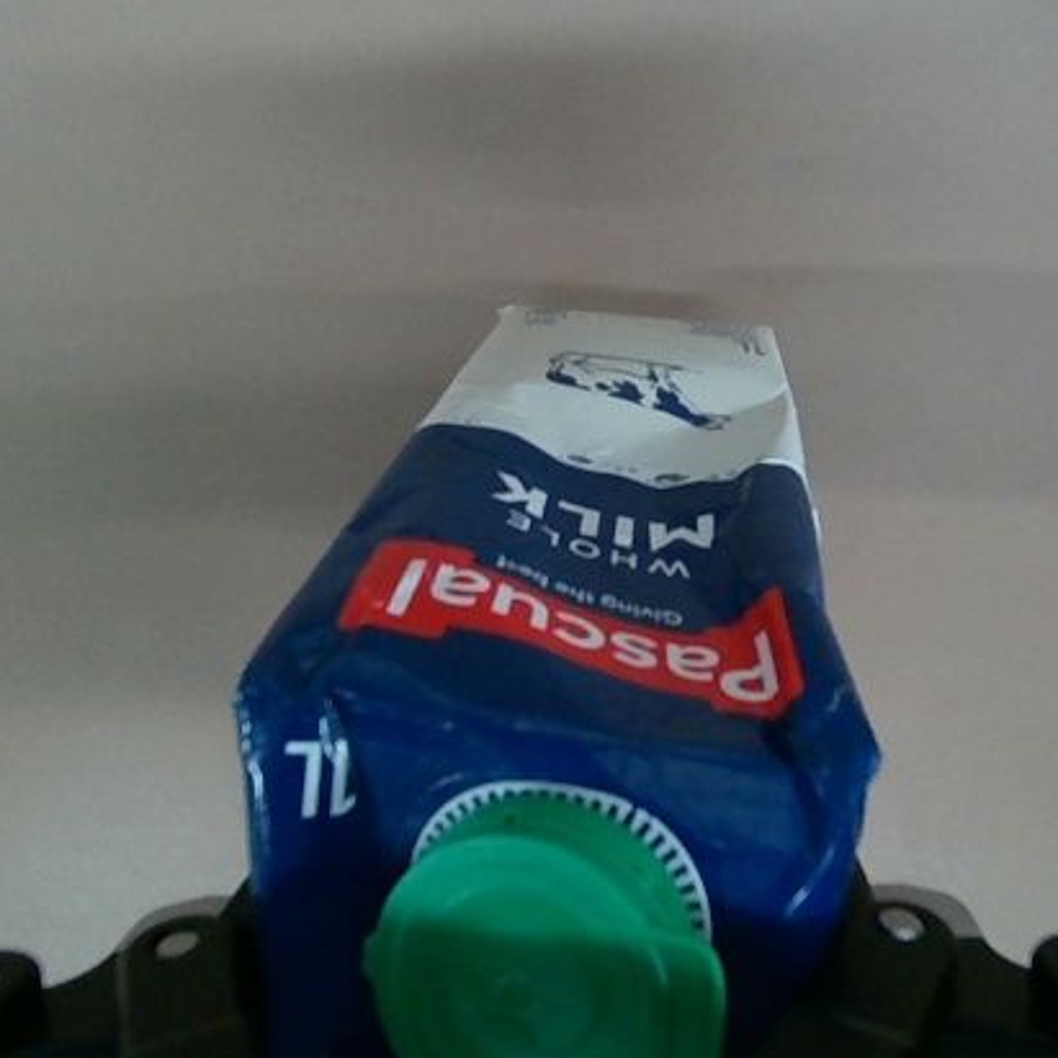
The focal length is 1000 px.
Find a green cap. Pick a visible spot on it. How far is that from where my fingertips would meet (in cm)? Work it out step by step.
Where the fingertips would meet: at (568, 819), depth ≈ 16.4 cm
Green cap: at (547, 961), depth ≈ 9.4 cm
Ahead = object depth − fingertip depth = 9.4 − 16.4 = -7.0 cm
Right of the fingertips ≈ 0.3 cm
Down from the fingertips ≈ -1.2 cm
Total distance = √(ahead² + right² + down²) = √((-7.0)² + 0.3² + (-1.2)²) = 7.1 cm
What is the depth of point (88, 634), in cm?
40.9
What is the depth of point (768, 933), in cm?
10.0
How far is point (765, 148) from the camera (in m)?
0.306
